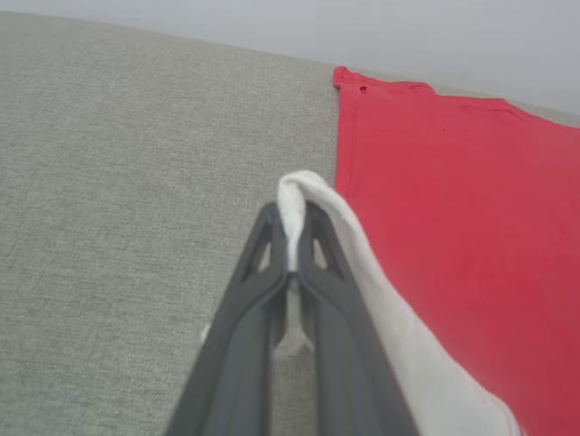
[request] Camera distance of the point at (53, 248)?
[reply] Approx. 23.7 cm
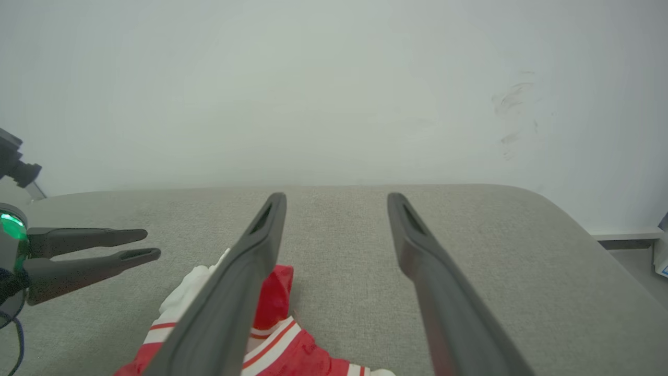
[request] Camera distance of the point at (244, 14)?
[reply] Approx. 50.6 cm
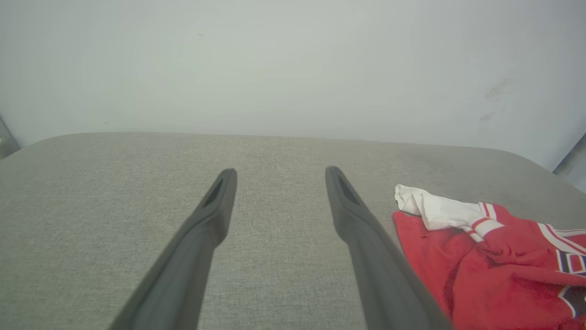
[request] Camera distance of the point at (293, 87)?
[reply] Approx. 58.9 cm
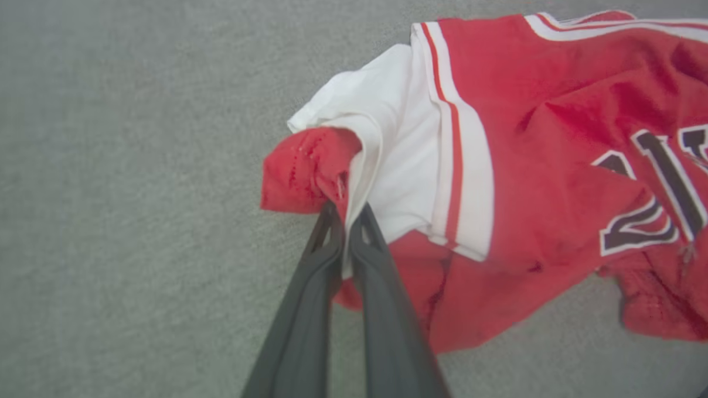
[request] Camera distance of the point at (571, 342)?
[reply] Approx. 15.0 cm
